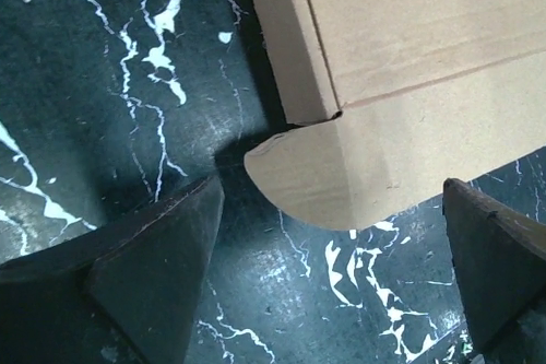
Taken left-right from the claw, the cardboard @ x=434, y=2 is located 44 mm right.
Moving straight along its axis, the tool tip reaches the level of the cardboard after 78 mm.
